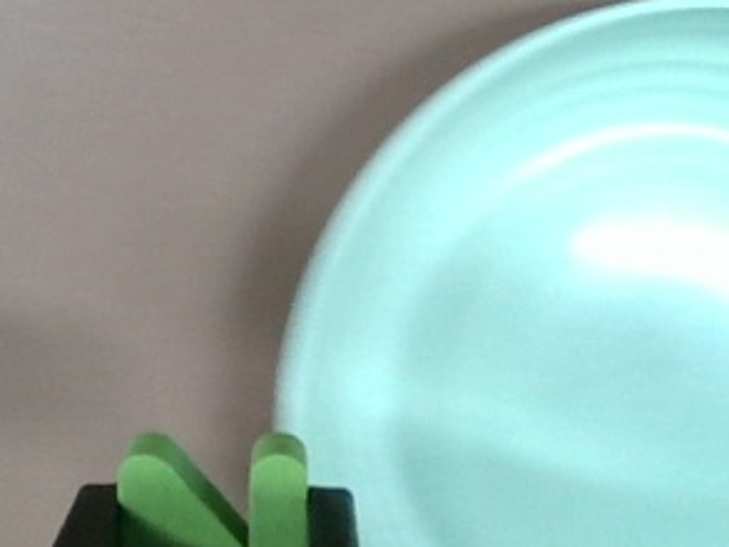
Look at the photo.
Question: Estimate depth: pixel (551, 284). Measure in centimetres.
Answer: approx. 24.8 cm

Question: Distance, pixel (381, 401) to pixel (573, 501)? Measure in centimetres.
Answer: approx. 5.8 cm

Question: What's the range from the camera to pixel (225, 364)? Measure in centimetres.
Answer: approx. 24.6 cm

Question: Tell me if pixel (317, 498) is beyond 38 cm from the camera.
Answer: nope

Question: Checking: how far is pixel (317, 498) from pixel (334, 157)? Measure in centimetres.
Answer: approx. 10.8 cm

